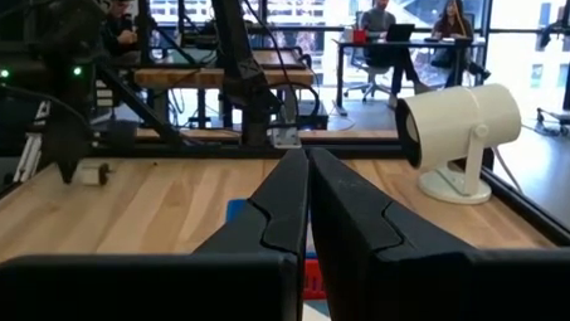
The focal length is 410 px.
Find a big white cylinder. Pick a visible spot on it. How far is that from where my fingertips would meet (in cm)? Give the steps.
Where the fingertips would meet: at (315, 170), depth: about 10.9 cm
Big white cylinder: at (461, 130), depth: about 56.4 cm
Forward = object depth - fingertip depth = 56.4 - 10.9 = 45.5 cm
Right of the fingertips: about 24.6 cm
Down from the fingertips: about 2.2 cm
Distance = sqrt(forward^2 + right^2 + down^2) = sqrt(45.5^2 + 24.6^2 + 2.2^2) = 51.8 cm
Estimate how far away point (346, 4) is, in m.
4.280
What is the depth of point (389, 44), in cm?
366.9
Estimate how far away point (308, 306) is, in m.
0.358
